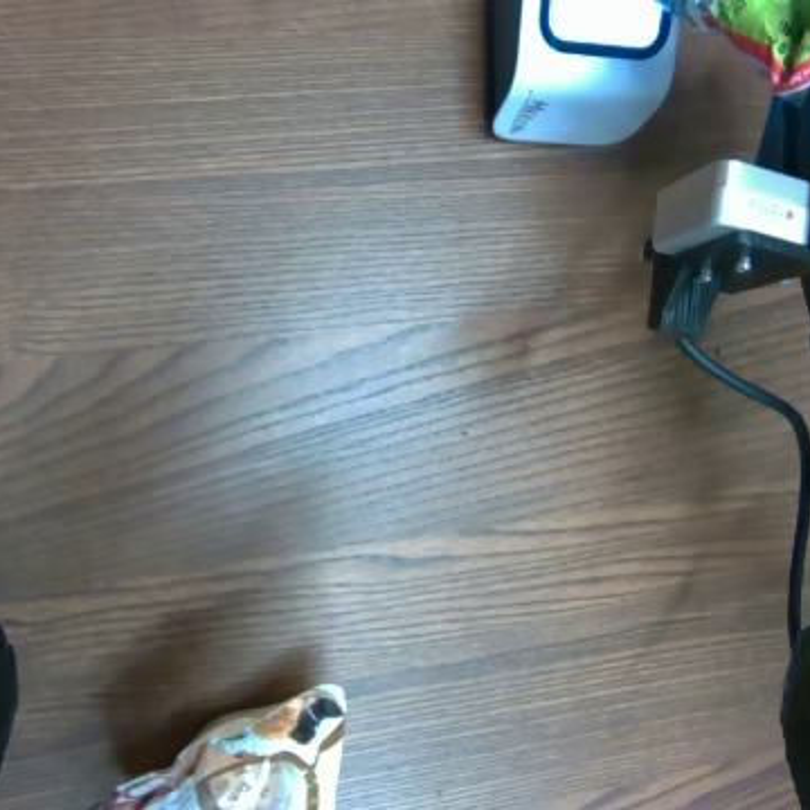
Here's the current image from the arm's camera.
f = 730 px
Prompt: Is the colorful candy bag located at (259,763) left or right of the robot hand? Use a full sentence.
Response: For alignment with the colorful candy bag located at (259,763), the direction of travel is left.

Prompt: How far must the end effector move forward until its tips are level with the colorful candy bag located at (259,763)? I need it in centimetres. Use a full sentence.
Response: Along the tool axis, the colorful candy bag located at (259,763) sits beyond the tool tip by 16.2cm.

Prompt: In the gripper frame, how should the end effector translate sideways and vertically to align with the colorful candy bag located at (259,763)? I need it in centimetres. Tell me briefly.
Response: The gripper should go 6.1cm to the left and 22.8cm down.

